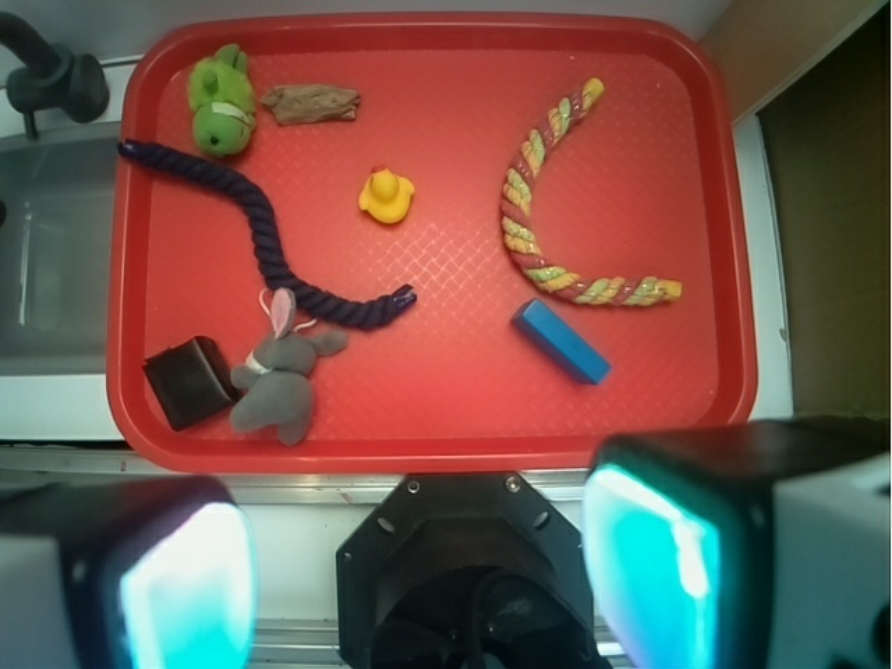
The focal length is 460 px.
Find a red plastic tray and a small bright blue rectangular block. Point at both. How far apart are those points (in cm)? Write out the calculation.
Red plastic tray: pixel (432, 417), depth ~ 28.9 cm
Small bright blue rectangular block: pixel (560, 340), depth ~ 27.2 cm
Offset across the image ~ 9.0 cm
Depth offset = 28.9 - 27.2 = 1.7 cm
Straight-line distance = sqrt(offset across the image**2 + depth offset**2) = sqrt(9.0**2 + 1.7**2) = 9.2 cm
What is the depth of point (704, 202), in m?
0.302
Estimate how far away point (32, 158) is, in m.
0.294
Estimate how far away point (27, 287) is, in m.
0.287
